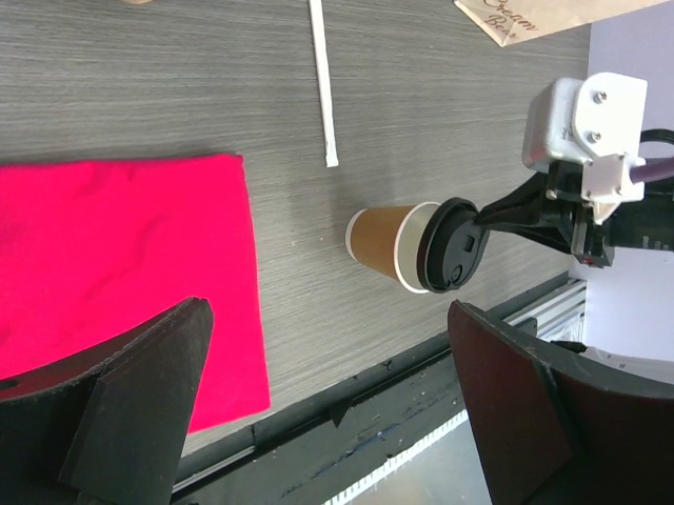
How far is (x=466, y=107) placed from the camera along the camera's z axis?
53.9 centimetres

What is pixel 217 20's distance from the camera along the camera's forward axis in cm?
33.5

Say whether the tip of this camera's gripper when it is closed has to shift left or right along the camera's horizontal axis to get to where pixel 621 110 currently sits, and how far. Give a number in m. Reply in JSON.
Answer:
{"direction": "right", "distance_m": 0.136}

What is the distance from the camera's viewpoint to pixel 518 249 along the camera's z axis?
675 millimetres

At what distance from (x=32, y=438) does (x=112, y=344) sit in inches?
1.47

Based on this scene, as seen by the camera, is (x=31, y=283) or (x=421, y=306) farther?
(x=421, y=306)

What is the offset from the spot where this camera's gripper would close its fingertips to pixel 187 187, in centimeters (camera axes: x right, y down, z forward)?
(-11.1, -6.9, 16.6)

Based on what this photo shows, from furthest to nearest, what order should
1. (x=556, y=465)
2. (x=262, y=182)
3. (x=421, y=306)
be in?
1. (x=421, y=306)
2. (x=262, y=182)
3. (x=556, y=465)

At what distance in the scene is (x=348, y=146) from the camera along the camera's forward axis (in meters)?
0.434

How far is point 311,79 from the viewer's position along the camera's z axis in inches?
15.54

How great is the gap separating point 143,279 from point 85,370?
0.243m

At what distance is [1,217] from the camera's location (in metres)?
0.250

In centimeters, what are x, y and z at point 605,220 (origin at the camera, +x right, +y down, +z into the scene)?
(16.0, -2.1, 24.6)

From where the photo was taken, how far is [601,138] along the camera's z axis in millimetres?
190

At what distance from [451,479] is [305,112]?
601mm

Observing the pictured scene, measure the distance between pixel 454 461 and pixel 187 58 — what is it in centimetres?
66.3

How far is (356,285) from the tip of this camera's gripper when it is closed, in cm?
32.4

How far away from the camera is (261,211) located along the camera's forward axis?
38.6cm

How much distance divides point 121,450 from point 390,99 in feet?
1.449

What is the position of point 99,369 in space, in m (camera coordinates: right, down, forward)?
(-0.047, 0.023, 0.081)

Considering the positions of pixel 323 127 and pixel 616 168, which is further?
pixel 323 127

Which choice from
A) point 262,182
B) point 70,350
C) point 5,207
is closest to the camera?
point 5,207

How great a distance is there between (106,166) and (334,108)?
8.75 inches

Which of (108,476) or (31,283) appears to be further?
(31,283)

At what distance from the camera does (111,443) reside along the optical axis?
82 millimetres

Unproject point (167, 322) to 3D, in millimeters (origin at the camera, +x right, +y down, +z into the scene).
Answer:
(-47, 19, 114)

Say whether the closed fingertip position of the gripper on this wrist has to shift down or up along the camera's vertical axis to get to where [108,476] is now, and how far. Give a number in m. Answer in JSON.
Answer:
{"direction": "down", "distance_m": 0.026}
